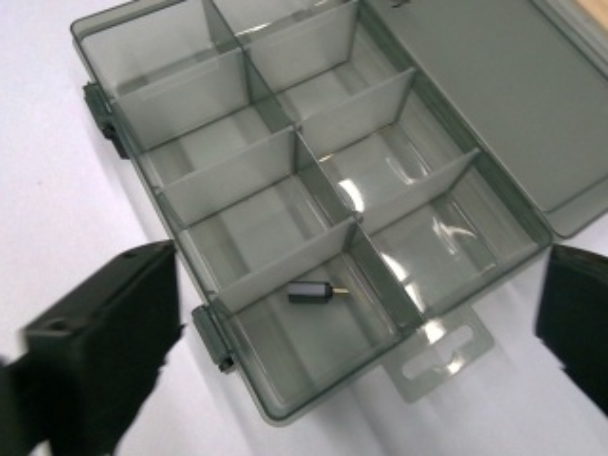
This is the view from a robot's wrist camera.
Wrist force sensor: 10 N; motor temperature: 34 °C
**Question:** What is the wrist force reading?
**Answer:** The wrist force sensor reads 10 N.

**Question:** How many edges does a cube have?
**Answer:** A cube has 12 edges.

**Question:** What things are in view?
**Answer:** Divided plastic box, small black piece with a pin, gripper fingers, white surface

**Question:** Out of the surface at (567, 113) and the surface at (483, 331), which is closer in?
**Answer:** surface at (483, 331)

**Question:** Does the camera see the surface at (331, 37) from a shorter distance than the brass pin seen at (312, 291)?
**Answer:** no

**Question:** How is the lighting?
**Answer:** The scene is brightly lit, with shiny reflections on the plastic.

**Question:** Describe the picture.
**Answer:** A translucent grey compartment box lies open on a white surface between black gripper fingers, with a small black piece with a gold-coloured pin in one compartment.

